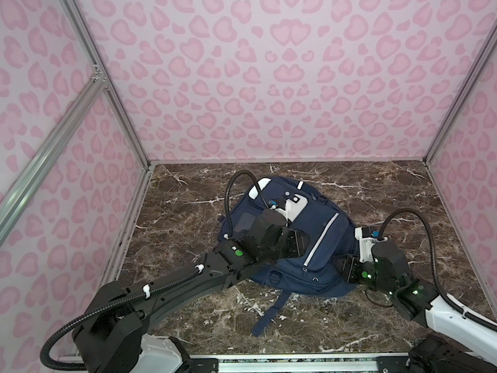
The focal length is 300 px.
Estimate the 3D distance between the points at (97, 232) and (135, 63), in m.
0.56
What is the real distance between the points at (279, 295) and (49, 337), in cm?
60.1
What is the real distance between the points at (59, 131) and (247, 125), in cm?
59.8
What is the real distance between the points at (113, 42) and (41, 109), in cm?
30.5
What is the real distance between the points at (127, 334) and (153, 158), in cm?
96.8
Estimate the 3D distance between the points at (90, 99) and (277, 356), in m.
0.88
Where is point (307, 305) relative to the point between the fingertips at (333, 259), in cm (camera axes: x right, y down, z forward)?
-6.9, 13.9, 2.9
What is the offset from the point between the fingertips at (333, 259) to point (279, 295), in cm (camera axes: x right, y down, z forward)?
-14.9, 11.7, 4.7
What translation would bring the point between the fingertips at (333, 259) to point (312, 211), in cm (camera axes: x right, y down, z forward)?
-4.0, -12.2, 15.0
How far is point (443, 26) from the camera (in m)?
0.87
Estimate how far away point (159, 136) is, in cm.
118.0
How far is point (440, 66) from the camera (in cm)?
96.4
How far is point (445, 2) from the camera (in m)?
0.82
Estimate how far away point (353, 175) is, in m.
1.18
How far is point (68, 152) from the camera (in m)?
0.84
